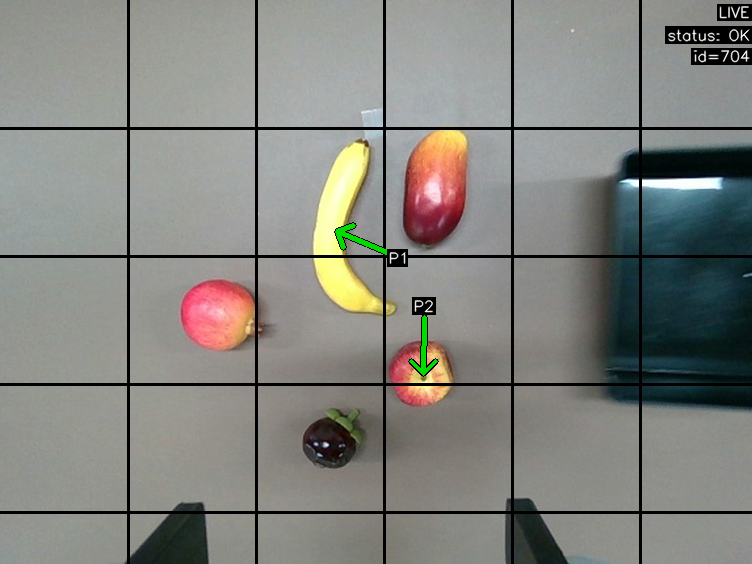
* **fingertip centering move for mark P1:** Left 2 in, then up 5 in
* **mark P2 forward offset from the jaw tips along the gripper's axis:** 15 in
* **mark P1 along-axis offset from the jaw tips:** 15 in
